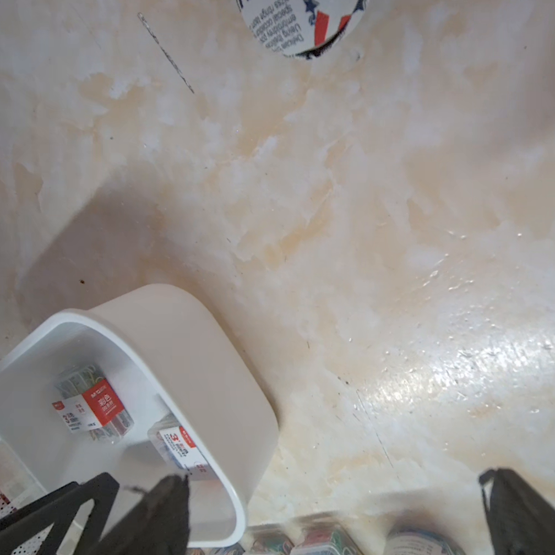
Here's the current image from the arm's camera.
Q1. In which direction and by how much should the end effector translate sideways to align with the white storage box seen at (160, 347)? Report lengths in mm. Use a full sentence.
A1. Measured left/right from the fingertips, the white storage box sits 95 mm to the left.

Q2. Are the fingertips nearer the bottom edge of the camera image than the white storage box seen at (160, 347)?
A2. Yes.

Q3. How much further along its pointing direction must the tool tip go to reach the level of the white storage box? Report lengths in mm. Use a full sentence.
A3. Looking down the gripper's axis, the fingertips are behind the white storage box by 104 mm.

